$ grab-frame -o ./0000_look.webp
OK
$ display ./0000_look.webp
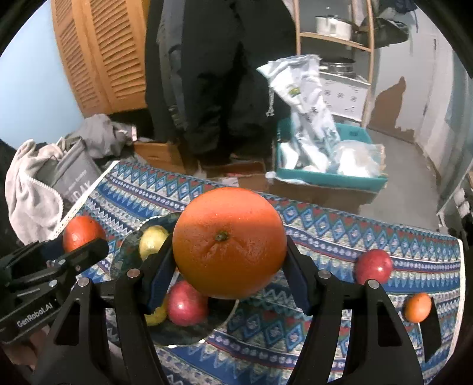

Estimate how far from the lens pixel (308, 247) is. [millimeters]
Approximately 282 millimeters.
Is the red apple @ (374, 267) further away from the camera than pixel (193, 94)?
nope
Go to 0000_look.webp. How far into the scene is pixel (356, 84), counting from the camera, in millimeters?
I'd say 446 millimeters.
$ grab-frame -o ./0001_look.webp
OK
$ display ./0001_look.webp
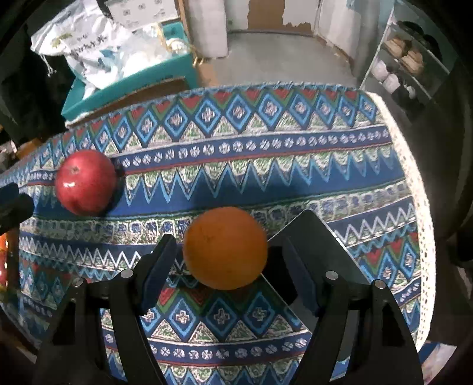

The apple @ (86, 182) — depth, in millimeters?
I'd estimate 130 millimeters.
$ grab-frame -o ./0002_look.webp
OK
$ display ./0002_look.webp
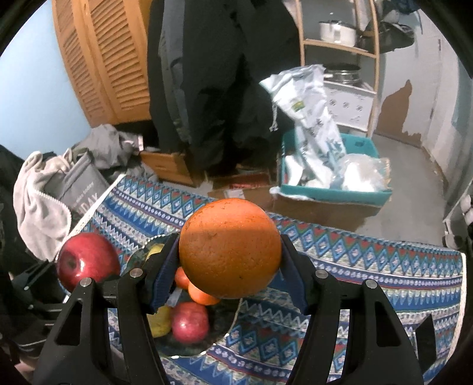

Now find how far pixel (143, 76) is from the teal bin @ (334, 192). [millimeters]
I get 774 millimeters.
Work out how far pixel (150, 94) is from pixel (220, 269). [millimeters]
It's about 664 millimeters.
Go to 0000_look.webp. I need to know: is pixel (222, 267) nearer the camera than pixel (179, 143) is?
yep
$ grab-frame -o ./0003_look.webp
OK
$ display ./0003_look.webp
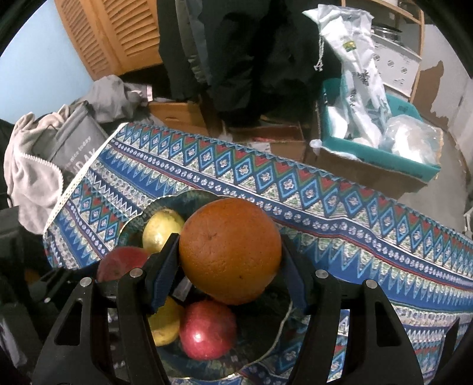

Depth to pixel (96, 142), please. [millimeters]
Somewhere near 467 millimeters.
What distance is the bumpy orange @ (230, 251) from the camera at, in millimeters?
It's 88 millimeters away.
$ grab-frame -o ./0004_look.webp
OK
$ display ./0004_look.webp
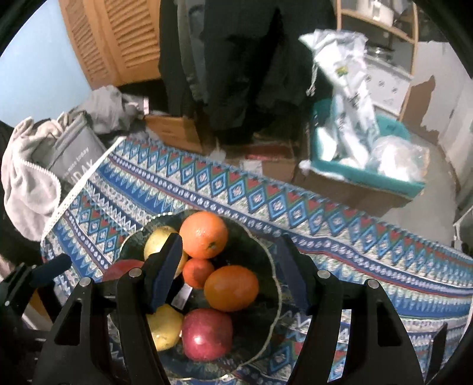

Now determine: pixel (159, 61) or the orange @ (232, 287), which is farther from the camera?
Pixel (159, 61) is the farther one.
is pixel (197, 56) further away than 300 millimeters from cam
yep
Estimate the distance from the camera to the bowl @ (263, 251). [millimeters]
Roughly 211 millimeters.
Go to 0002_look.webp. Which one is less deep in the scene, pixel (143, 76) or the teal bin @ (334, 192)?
The teal bin @ (334, 192).
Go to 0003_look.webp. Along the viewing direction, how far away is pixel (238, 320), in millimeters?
Somewhere near 177 millimeters.
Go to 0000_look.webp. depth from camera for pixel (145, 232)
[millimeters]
Close to 294 millimeters.
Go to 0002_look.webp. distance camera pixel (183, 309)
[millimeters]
The depth is 229 millimeters.
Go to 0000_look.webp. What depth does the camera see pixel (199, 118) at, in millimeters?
Its depth is about 513 millimeters.
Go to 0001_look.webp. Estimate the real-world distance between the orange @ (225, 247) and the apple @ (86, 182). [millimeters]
Just about 137 millimeters.
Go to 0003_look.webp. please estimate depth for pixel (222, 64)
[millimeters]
Looks like 352 millimeters.
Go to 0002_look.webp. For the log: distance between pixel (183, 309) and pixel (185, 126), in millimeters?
My estimate is 517 millimeters.
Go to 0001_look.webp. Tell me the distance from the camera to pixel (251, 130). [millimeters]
189 millimeters, roughly.
